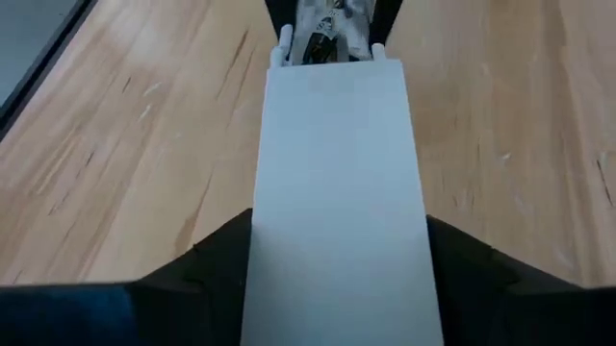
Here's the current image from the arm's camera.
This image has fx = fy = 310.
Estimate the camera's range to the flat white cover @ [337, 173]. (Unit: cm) 8.8
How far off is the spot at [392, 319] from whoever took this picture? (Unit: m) 0.073
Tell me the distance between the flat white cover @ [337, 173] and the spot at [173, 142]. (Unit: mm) 107
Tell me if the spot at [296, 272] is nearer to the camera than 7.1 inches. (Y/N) Y
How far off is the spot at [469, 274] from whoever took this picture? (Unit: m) 0.073
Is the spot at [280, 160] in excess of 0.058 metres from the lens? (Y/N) Y
